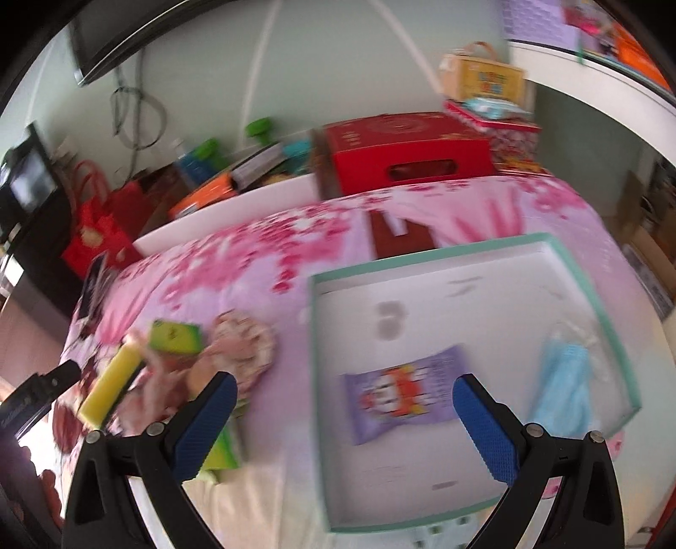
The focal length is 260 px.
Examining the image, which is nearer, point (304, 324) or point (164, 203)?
point (304, 324)

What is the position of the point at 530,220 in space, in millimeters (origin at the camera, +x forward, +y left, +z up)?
(288, -267, 111)

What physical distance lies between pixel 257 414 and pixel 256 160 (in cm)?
43.1

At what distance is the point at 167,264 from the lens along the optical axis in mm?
385

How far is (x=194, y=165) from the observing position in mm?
547

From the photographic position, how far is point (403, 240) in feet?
1.02

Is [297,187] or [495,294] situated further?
[297,187]

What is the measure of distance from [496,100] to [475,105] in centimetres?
6.8

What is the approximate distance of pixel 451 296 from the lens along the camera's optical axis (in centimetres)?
24.7

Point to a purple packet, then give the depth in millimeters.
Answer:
[406, 393], 180 millimeters

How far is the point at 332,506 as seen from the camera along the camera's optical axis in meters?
0.15

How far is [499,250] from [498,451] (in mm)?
251

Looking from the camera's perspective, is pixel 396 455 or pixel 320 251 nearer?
pixel 396 455

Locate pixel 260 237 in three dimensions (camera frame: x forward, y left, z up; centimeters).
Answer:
(36.6, 12.1, 9.0)

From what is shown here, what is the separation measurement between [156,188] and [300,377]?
0.63m

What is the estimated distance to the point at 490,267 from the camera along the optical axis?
0.26 metres

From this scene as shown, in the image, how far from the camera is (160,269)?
0.38 metres

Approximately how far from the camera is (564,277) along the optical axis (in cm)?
22.1

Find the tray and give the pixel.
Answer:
(507, 324)
